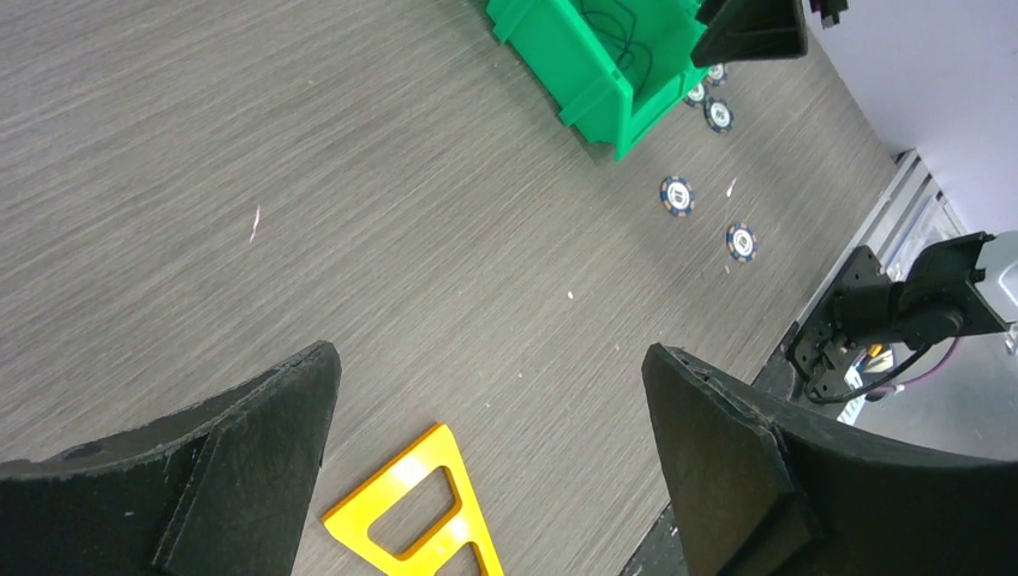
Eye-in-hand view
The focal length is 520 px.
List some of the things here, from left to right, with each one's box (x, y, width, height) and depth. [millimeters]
yellow plastic frame: [323, 424, 180, 152], 320 mm
green plastic bin: [487, 0, 220, 160], 390 mm
black cable: [580, 0, 73, 97], 488 mm
poker chip: [660, 176, 35, 41], 500 mm
poker chip: [703, 97, 30, 36], 544 mm
poker chip: [726, 222, 33, 41], 527 mm

